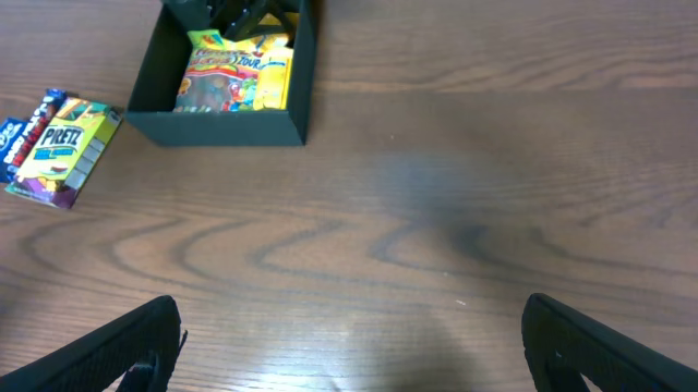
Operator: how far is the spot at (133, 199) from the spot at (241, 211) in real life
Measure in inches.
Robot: 5.8 in
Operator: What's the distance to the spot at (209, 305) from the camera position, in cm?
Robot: 39.0 cm
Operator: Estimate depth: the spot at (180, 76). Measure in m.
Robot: 0.512 m
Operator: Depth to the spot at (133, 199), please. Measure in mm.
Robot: 451 mm
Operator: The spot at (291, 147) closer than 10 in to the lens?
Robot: no
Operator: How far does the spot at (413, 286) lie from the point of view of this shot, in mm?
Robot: 374 mm
